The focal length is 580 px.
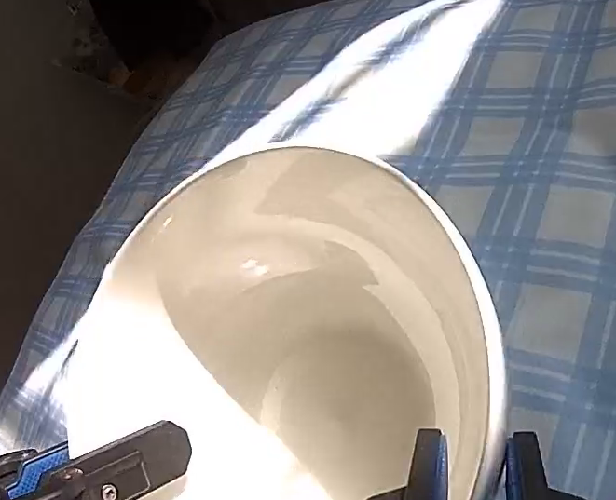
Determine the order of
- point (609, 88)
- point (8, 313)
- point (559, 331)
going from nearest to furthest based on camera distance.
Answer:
1. point (559, 331)
2. point (609, 88)
3. point (8, 313)

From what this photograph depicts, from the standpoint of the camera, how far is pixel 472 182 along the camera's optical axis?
10.49 inches

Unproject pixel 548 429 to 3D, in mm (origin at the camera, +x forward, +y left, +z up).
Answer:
(184, -83, -64)

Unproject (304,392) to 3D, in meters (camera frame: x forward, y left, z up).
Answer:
(0.194, 0.002, -0.048)

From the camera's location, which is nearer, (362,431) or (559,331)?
(362,431)

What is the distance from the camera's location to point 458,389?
5.86 inches

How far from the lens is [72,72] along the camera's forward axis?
110.7 centimetres

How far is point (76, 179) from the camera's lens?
3.916 ft

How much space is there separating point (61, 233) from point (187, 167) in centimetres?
90.7

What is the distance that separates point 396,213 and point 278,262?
2.17 inches

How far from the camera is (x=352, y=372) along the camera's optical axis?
0.186m

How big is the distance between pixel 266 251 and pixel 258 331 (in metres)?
0.030

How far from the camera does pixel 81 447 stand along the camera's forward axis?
0.168 m

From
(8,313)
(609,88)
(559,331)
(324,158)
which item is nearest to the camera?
(324,158)

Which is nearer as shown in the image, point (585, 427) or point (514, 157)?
point (585, 427)

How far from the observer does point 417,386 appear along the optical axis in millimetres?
166

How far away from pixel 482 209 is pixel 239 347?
12.8cm

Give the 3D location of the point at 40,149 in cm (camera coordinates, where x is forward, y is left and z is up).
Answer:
(111.5, 57.8, 21.5)

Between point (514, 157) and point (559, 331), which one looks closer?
point (559, 331)

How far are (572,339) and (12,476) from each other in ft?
0.679

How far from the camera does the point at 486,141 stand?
0.278 metres

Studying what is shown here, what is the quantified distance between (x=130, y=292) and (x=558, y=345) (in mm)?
154

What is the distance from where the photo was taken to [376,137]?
0.325 m
